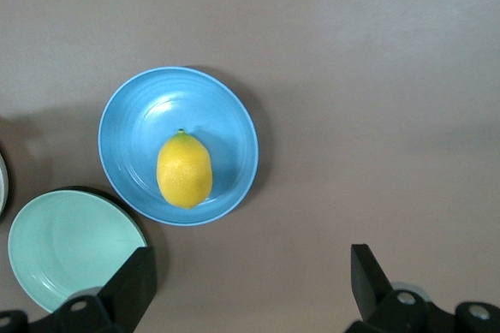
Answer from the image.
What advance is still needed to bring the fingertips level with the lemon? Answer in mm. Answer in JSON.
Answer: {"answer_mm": 199}
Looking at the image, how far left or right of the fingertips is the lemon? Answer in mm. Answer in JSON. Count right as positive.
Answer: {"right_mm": -88}
